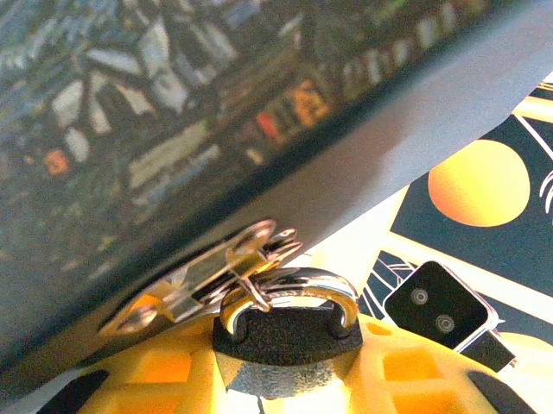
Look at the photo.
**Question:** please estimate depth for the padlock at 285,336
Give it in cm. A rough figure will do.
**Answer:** 7

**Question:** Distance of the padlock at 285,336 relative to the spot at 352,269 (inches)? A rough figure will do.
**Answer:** 26

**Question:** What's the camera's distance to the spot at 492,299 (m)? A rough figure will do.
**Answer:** 0.62

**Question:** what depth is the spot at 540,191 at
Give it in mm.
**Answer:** 631

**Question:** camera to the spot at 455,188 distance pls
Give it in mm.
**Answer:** 681

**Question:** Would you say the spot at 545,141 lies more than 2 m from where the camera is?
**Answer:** no

